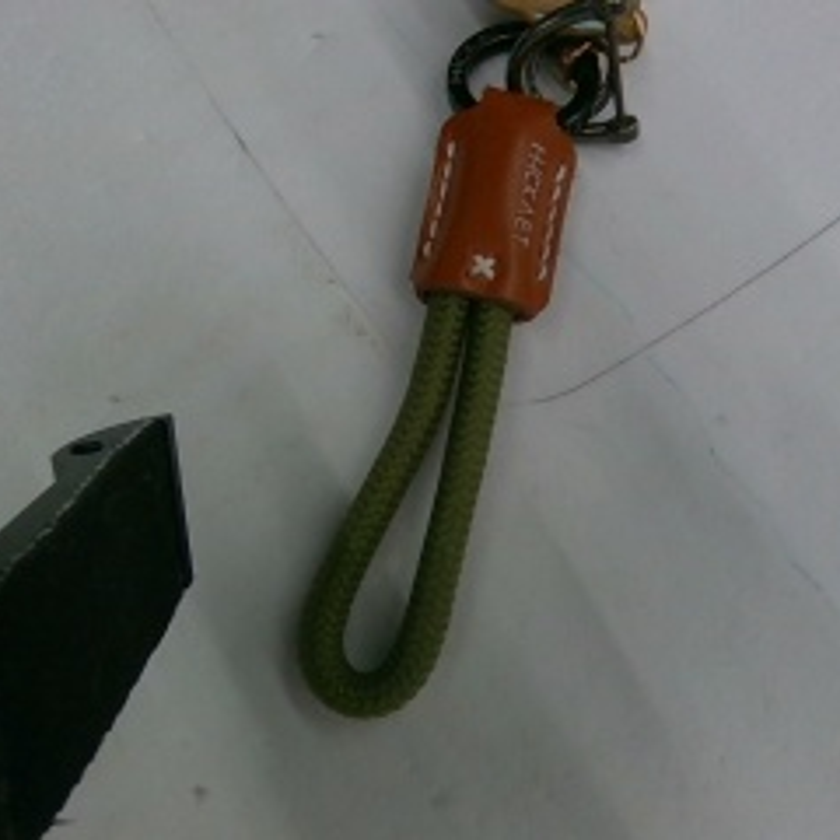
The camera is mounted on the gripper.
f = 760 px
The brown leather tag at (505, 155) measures 22 mm across.
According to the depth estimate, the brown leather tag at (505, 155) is 123 mm from the camera.
